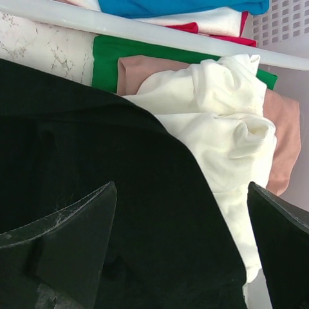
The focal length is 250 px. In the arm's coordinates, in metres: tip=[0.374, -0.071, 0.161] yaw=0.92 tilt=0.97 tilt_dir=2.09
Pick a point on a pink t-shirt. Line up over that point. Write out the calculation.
Pink t-shirt: at (286, 142)
Where the gripper would land: (147, 181)
Offset right in the image ≈ 0.175 m
Offset up in the image ≈ 0.034 m
Image right, in the arm's axes = (cos(yaw), sin(yaw)) = (cos(0.92), sin(0.92)) = (0.606, 0.796)
Image up, in the arm's axes = (-sin(yaw), cos(yaw)) = (-0.796, 0.606)
Move = offset right · image right + offset up · image up = 0.175 · (0.606, 0.796) + 0.034 · (-0.796, 0.606) = (0.079, 0.160) m
Target = tip + move = (0.374, -0.071) + (0.079, 0.160) = (0.453, 0.089) m
Distance to move = √(0.079² + 0.160²) = 0.178 m
Lined up to begin with (within 0.02 m)? 0.178 ≥ 0.02, so no
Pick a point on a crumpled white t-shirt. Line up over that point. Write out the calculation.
Crumpled white t-shirt: at (227, 123)
Where the gripper would land: (147, 181)
Offset right in the image ≈ 0.058 m
Offset up in the image ≈ 0.046 m
Image right, in the arm's axes = (cos(yaw), sin(yaw)) = (cos(0.92), sin(0.92)) = (0.606, 0.796)
Image up, in the arm's axes = (-sin(yaw), cos(yaw)) = (-0.796, 0.606)
Move = offset right · image right + offset up · image up = 0.058 · (0.606, 0.796) + 0.046 · (-0.796, 0.606) = (-0.001, 0.074) m
Target = tip + move = (0.374, -0.071) + (-0.001, 0.074) = (0.373, 0.003) m
Distance to move = √((-0.001)² + 0.074²) = 0.074 m
Lined up to begin with (within 0.02 m)? 0.074 ≥ 0.02, so no
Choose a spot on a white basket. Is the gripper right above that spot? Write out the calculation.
White basket: at (301, 58)
Where the gripper would land: (147, 181)
Offset right in the image ≈ 0.178 m
Offset up in the image ≈ 0.126 m
Image right, in the arm's axes = (cos(yaw), sin(yaw)) = (cos(0.92), sin(0.92)) = (0.606, 0.796)
Image up, in the arm's axes = (-sin(yaw), cos(yaw)) = (-0.796, 0.606)
Move = offset right · image right + offset up · image up = 0.178 · (0.606, 0.796) + 0.126 · (-0.796, 0.606) = (0.008, 0.218) m
Target = tip + move = (0.374, -0.071) + (0.008, 0.218) = (0.382, 0.147) m
Distance to move = √(0.008² + 0.218²) = 0.218 m
Lined up (within 0.02 m)? 0.218 ≥ 0.02, so no
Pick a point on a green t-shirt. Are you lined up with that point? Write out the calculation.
Green t-shirt: at (108, 58)
Where the gripper would land: (147, 181)
Offset right in the image ≈ -0.013 m
Offset up in the image ≈ 0.117 m
Image right, in the arm's axes = (cos(yaw), sin(yaw)) = (cos(0.92), sin(0.92)) = (0.606, 0.796)
Image up, in the arm's axes = (-sin(yaw), cos(yaw)) = (-0.796, 0.606)
Move = offset right · image right + offset up · image up = -0.013 · (0.606, 0.796) + 0.117 · (-0.796, 0.606) = (-0.101, 0.061) m
Target = tip + move = (0.374, -0.071) + (-0.101, 0.061) = (0.273, -0.010) m
Distance to move = √((-0.101)² + 0.061²) = 0.118 m
Lined up (within 0.02 m)? 0.118 ≥ 0.02, so no
